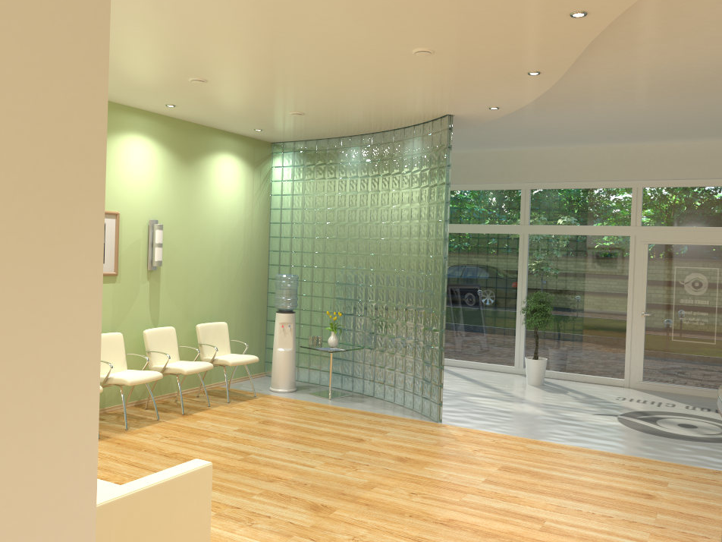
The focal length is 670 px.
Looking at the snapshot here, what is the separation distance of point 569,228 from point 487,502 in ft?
19.8

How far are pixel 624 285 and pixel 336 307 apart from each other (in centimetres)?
426

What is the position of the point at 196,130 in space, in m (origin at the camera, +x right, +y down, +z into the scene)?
(-2.03, -1.73, 8.34)

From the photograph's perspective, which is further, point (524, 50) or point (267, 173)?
point (267, 173)

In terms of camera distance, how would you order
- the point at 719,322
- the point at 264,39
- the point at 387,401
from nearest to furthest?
the point at 264,39 < the point at 387,401 < the point at 719,322

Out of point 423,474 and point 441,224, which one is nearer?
point 423,474

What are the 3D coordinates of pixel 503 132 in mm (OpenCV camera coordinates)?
(1909, -1858, 8980)

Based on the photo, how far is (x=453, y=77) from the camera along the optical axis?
5.70 metres

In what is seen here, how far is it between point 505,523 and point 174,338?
467 centimetres

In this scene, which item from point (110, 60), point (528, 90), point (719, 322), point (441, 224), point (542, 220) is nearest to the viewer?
point (110, 60)

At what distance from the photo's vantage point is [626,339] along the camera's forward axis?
974 centimetres

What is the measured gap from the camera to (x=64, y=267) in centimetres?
217

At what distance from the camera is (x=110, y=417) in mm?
7131

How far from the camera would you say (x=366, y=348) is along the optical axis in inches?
339

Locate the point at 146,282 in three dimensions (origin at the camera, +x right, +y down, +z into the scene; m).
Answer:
(-2.46, 0.13, 7.77)

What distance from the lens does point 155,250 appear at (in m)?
7.70

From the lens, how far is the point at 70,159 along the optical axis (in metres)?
2.17

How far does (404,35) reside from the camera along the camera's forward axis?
15.3ft

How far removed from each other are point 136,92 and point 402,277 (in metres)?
3.59

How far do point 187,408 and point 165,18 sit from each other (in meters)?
4.58

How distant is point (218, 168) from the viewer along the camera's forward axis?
8.70m

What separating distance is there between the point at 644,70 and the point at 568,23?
1.89m

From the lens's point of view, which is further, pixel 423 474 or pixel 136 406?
pixel 136 406
